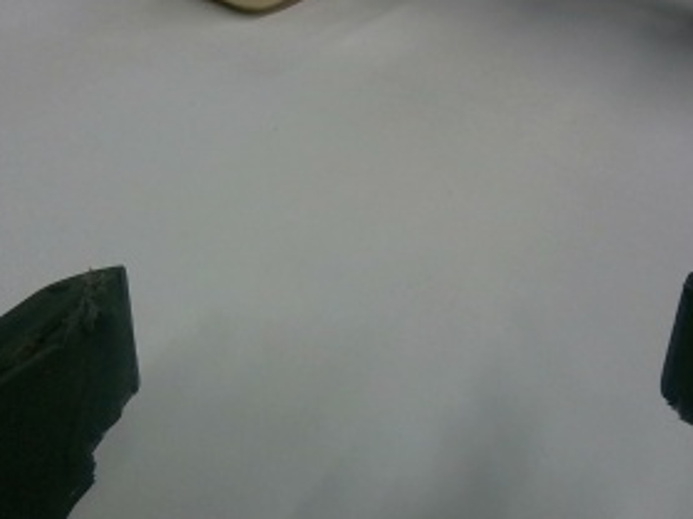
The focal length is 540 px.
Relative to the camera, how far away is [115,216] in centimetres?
20.2

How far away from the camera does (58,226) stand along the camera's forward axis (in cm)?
19.6

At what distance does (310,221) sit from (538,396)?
0.102 metres

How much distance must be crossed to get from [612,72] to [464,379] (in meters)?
0.229

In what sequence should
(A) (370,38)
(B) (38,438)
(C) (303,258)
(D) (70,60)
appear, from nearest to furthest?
(B) (38,438) → (C) (303,258) → (D) (70,60) → (A) (370,38)

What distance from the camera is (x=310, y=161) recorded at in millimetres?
232

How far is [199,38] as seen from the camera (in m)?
0.293

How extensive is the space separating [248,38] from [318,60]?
43mm

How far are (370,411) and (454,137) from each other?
0.476ft

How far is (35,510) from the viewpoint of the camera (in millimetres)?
61

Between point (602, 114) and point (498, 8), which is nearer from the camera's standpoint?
point (602, 114)

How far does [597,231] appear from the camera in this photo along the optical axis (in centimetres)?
21.7

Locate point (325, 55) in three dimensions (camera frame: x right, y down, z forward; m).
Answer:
(-0.011, -0.110, 0.292)

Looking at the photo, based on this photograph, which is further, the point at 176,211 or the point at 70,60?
the point at 70,60

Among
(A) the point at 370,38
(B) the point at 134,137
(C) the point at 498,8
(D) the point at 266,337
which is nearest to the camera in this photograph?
(D) the point at 266,337

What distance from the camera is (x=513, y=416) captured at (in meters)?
0.160

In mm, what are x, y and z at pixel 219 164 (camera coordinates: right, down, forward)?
(-53, -40, 226)

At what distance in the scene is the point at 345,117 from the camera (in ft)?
0.838

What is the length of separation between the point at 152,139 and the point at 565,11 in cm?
28.1

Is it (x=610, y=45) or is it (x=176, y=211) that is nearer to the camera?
(x=176, y=211)

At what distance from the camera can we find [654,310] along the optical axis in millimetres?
192

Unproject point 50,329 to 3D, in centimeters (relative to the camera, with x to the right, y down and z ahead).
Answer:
(-3.6, 0.9, 6.6)

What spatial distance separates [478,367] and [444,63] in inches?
7.48
